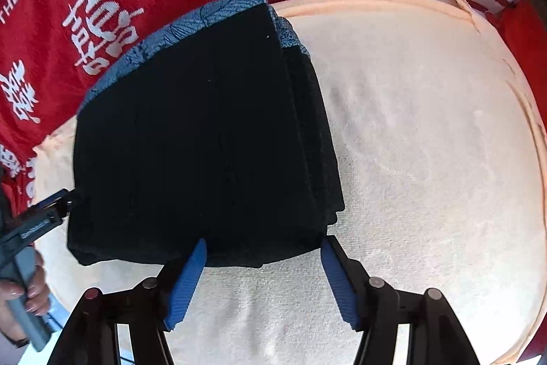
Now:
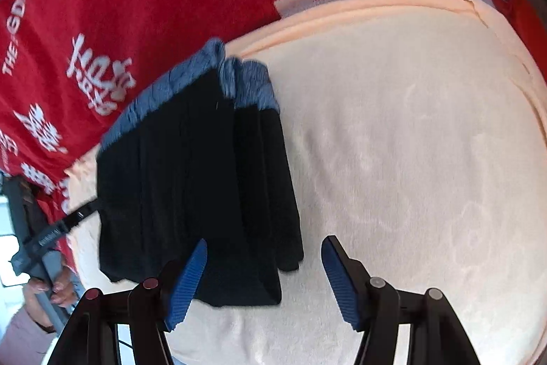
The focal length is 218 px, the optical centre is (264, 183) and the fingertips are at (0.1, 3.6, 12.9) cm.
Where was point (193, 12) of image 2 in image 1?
out of view
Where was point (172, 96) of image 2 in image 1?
[202, 29]
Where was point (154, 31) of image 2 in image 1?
out of view
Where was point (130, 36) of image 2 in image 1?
out of view
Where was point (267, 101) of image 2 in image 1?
[304, 49]
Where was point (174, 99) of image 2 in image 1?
[204, 32]
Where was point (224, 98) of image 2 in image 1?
[273, 31]
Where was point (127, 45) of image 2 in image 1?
out of view
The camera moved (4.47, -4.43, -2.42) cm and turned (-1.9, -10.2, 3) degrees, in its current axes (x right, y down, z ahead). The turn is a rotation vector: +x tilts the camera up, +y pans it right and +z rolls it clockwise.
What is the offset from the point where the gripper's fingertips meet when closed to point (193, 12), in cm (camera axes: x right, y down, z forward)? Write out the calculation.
Match in image 1: out of view, so can't triangulate
Estimated depth: about 15.7 cm
Right of the camera: about -7.0 cm
Down from the camera: about -16.9 cm
From the fingertips = (right, down, depth) - fingertips = (-7.0, -16.9, 15.7) - (0.1, 3.6, 12.9) = (-7.1, -20.5, 2.8) cm
If I closed now, would that point be between the fingertips? no
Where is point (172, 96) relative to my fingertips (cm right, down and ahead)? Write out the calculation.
Match in image 1: (202, 29)
Lens distortion: too large to triangulate
Estimated depth: about 14.8 cm
Right of the camera: about -7.1 cm
Down from the camera: about -6.7 cm
From the fingertips = (right, down, depth) - fingertips = (-7.1, -6.7, 14.8) - (0.1, 3.6, 12.9) = (-7.2, -10.3, 1.9) cm
If I closed now, would that point be between the fingertips? no
